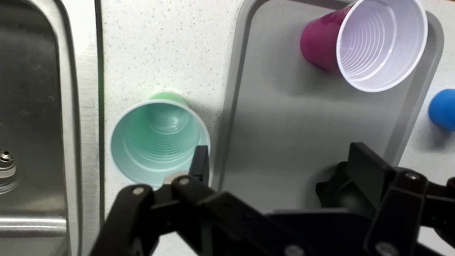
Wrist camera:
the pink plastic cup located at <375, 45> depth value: 297mm
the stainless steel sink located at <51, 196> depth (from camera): 487mm
